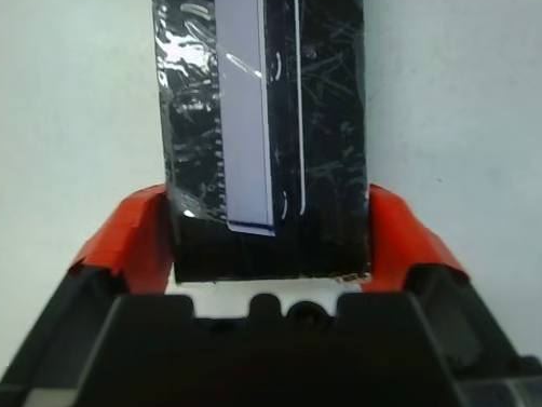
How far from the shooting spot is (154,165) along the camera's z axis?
115 mm

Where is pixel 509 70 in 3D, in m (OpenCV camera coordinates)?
(0.078, -0.044, 0.110)

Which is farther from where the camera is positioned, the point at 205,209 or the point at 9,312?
the point at 9,312

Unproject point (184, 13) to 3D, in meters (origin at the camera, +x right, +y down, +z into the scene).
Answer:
(-0.024, -0.053, 0.093)

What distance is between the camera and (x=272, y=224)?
0.312 ft

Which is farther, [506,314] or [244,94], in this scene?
[506,314]

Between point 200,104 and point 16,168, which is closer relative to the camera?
point 200,104

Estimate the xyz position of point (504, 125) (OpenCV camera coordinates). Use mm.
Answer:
(78, -26, 111)

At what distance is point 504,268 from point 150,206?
12.1 cm

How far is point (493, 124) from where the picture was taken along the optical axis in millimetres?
111

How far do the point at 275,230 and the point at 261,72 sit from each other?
0.147 feet

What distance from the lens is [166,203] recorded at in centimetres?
10.3

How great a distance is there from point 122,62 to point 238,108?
0.163 feet

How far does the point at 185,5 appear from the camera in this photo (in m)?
0.09

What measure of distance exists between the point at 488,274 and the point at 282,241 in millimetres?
77

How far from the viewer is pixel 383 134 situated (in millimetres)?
112

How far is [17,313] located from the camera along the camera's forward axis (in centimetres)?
12.0

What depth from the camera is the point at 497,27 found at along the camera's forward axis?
10.9 centimetres

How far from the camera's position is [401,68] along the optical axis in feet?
0.36

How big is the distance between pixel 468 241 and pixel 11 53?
0.17 meters

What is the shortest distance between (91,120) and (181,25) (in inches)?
1.89
